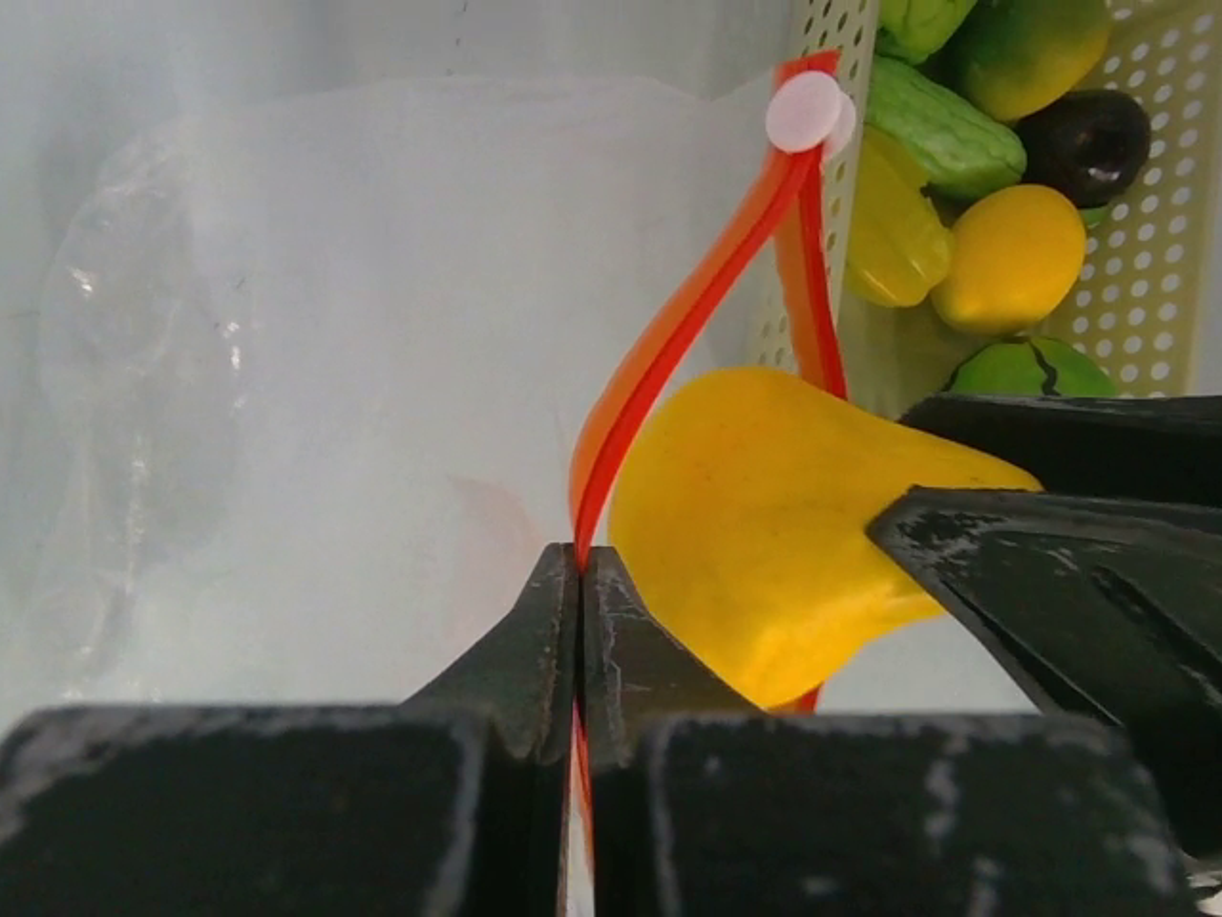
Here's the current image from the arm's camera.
How broad is the yellow fruit near 1018,234 in millimeters? A rough figure will do.
64
Please compute the straight-line distance between the yellow fruit near 1018,234 and the pale yellow lattice basket near 1125,316. Give it in millimeters. A rough figure will do.
89
How far into the scene is the pale yellow lattice basket near 1125,316, counting from the camera in millimeters? A rough figure will do.
424
distance camera the ridged green vegetable near 967,151
Give it in millimeters. A rough figure will do.
397
